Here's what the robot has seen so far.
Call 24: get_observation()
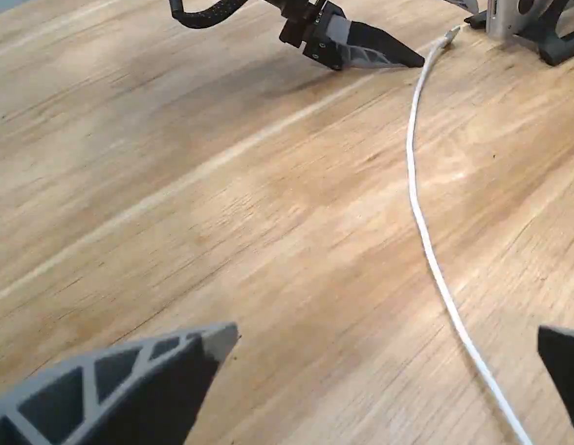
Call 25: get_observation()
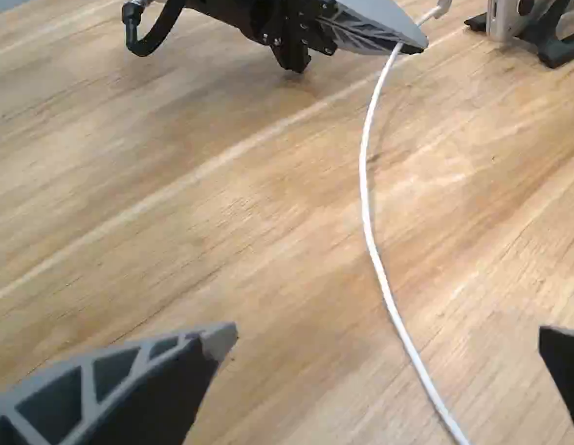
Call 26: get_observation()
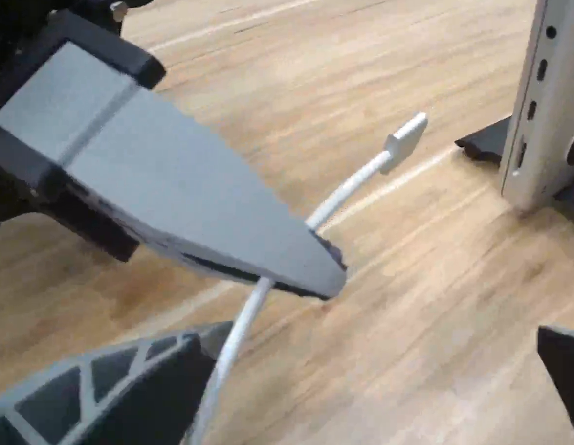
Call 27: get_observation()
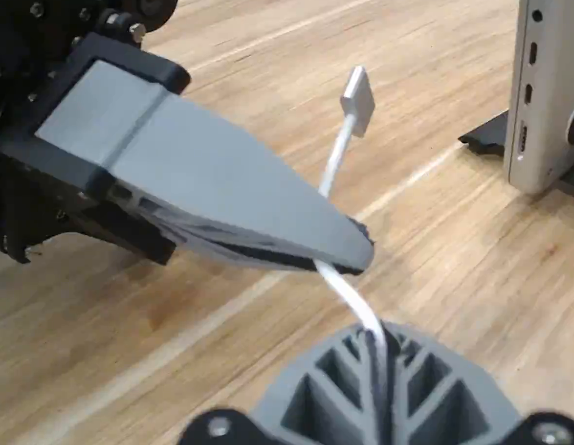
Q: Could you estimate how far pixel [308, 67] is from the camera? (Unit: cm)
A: 31.6 cm.
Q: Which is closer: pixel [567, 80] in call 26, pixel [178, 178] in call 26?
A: Pixel [178, 178] in call 26.
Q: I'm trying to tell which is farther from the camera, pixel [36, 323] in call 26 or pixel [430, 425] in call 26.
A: Pixel [36, 323] in call 26.
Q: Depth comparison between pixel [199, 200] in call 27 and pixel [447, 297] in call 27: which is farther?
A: Pixel [447, 297] in call 27.
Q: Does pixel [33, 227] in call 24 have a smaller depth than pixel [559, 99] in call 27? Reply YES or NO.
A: NO.
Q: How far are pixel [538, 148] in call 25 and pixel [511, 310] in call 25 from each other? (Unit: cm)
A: 12.1 cm.
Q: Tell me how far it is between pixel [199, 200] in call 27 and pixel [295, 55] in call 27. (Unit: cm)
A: 24.9 cm.
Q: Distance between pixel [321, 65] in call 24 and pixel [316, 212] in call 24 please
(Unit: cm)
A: 16.2 cm.
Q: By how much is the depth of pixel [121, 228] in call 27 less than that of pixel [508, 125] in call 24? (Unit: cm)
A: 14.4 cm.
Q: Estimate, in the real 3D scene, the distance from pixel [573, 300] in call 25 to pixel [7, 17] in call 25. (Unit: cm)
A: 69.1 cm.
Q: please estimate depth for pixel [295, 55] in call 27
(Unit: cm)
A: 33.3 cm.
